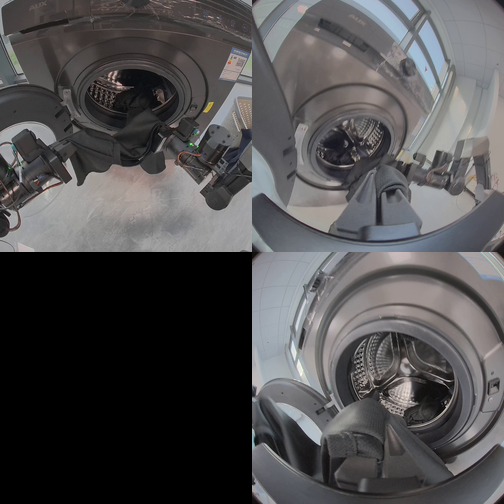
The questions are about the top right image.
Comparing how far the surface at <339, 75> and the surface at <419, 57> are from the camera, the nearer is the surface at <339, 75>.
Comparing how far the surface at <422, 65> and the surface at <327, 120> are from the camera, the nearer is the surface at <327, 120>.
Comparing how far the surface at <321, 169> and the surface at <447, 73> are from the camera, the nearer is the surface at <321, 169>.
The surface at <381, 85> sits 212 mm from the camera.
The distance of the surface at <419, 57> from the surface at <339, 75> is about 1721 mm.
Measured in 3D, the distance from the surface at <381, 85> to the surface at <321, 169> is 330 mm.
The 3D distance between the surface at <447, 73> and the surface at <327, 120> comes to 2801 mm.
